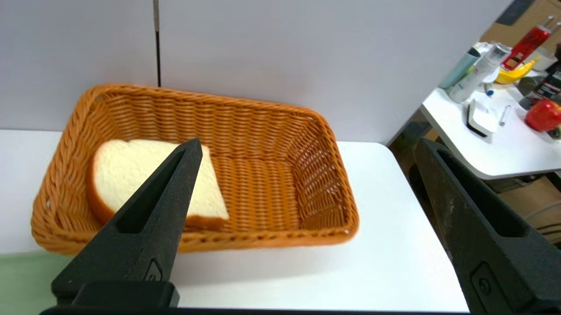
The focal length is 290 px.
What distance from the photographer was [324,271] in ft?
1.147

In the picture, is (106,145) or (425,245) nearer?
(106,145)

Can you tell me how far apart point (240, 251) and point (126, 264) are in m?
0.284

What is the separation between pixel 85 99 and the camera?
0.970ft

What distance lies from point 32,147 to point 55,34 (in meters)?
0.153

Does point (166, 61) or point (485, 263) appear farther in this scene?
point (166, 61)

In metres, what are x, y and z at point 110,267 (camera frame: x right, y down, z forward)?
(-0.039, 0.024, 0.063)

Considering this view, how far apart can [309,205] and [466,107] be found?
60.9 centimetres

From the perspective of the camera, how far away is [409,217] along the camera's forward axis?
44.2 cm

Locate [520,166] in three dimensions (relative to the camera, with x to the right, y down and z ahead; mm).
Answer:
(535, 15, 633)

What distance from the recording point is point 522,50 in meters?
0.959

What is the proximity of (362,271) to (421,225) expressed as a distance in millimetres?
142

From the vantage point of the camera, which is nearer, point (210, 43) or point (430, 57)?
point (210, 43)

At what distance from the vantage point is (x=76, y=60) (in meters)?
0.294

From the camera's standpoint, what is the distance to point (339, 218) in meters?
0.311

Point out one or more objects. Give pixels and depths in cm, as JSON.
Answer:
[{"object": "red apple", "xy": [543, 115], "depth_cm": 74.6}, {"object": "side table", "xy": [495, 148], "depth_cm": 64.8}]

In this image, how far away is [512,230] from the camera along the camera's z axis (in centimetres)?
7.6

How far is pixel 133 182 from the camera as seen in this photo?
0.292 metres
